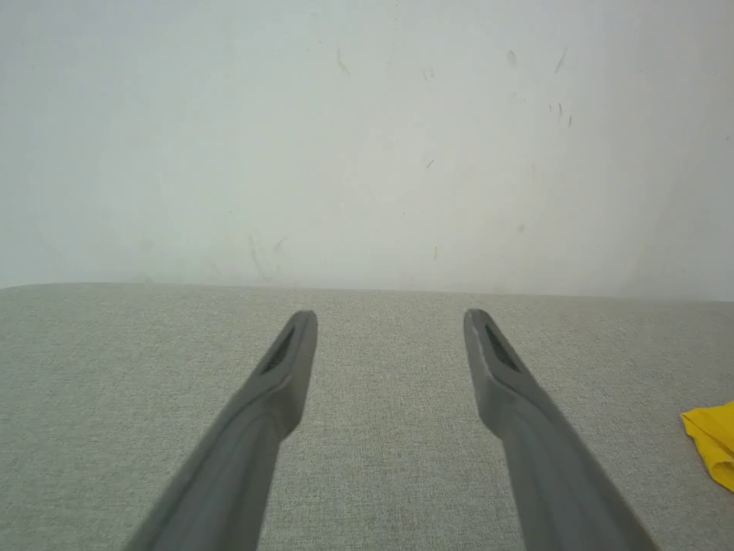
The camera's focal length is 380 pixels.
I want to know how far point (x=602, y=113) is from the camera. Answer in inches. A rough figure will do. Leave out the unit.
18

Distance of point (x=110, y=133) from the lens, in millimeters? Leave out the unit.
472

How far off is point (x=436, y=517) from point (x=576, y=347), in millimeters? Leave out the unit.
207

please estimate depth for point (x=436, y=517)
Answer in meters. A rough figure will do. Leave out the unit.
0.20

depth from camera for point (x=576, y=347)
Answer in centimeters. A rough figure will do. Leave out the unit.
32

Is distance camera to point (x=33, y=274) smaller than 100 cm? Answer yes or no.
yes

